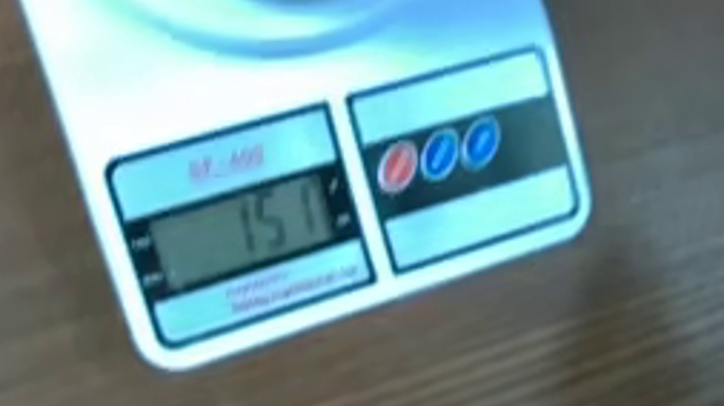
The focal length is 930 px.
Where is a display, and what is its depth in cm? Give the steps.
Pixel: (258, 224)
Endpoints: (160, 257), (324, 206)
Apparent size = √((324 - 160)² + (257 - 206)²) = 172 px
True size ≈ 5.0 cm
Distance = focal length × true size / apparent size = 930 × 5.0 / 172 = 27.0 cm
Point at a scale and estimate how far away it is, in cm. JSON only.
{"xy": [324, 141], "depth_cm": 27.4}
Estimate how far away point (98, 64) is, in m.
0.256
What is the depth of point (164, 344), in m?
0.265
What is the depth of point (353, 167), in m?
0.278
